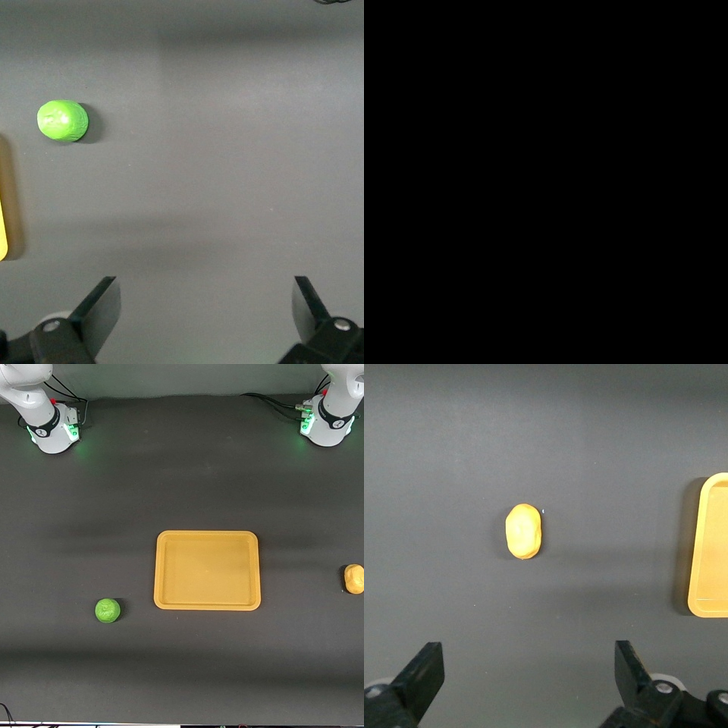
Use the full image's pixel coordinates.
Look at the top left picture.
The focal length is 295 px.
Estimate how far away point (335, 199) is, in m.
0.583
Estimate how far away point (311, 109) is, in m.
0.554
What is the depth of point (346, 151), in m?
0.567
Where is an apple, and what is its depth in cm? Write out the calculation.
Pixel: (62, 121)
Edge pixels: (61, 141), (64, 100)
Span in the image = sqrt((64 - 61)**2 + (141 - 100)**2) = 41 px
Actual span ~ 7.1 cm
Distance from the camera = focal length * actual span / span in the image = 295 * 7.1 / 41 = 51.1 cm
